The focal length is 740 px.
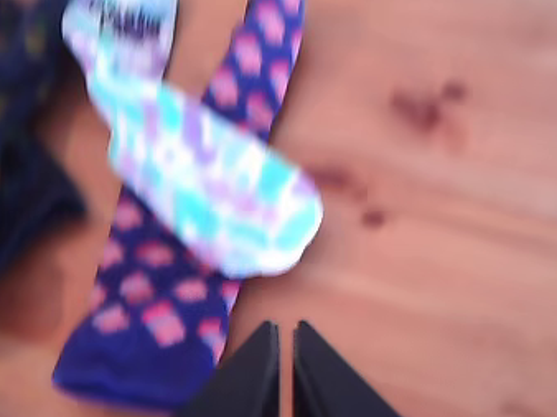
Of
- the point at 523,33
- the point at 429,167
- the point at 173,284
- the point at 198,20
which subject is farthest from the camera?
the point at 198,20

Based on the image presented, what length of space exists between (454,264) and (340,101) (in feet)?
0.446

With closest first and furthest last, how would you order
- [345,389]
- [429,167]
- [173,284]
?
[345,389] < [173,284] < [429,167]

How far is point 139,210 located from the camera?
428 millimetres

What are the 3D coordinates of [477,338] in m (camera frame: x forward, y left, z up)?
(0.373, -0.098, -0.064)

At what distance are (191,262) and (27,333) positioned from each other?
97 mm

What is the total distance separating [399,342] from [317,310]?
0.045 metres

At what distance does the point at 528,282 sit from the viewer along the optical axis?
0.388 m

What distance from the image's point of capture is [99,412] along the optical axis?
14.74 inches

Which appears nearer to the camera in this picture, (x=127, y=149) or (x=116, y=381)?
(x=116, y=381)

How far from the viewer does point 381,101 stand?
1.545 ft

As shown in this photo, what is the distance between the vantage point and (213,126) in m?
0.411

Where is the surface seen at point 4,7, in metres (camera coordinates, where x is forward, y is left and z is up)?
(0.525, 0.194, 0.142)

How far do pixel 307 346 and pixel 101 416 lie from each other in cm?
28.3

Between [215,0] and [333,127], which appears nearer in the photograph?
[333,127]

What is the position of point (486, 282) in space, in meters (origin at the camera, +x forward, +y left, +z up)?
(0.390, -0.108, -0.038)

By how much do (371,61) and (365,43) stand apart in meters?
0.018

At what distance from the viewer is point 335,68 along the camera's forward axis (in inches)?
19.41

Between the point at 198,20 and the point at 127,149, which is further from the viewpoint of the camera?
the point at 198,20

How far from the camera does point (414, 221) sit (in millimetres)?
416

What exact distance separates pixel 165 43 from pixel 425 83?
0.181m

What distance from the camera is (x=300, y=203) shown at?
0.398 meters

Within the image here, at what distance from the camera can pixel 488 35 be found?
0.493 metres
